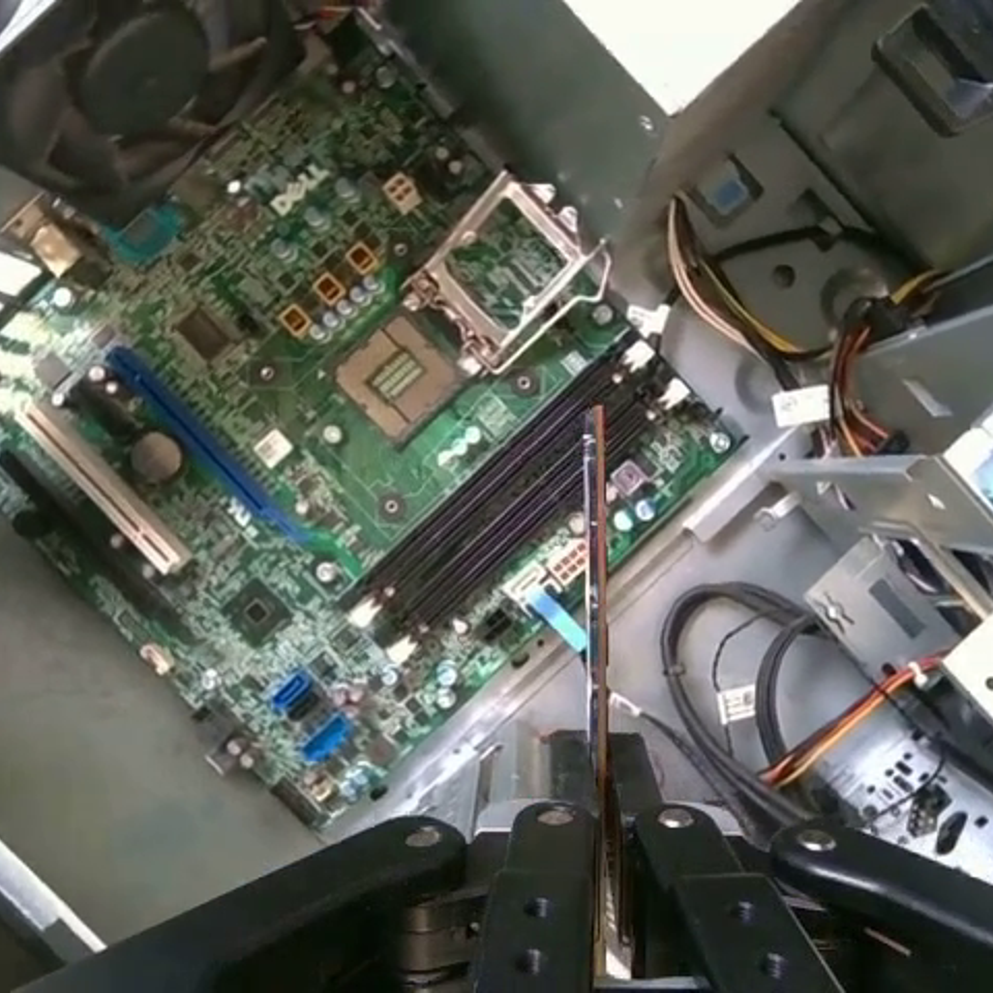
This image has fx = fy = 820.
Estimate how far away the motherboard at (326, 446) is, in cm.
33.4
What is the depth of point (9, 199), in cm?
28.4
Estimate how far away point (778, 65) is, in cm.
25.3
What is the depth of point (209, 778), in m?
0.320
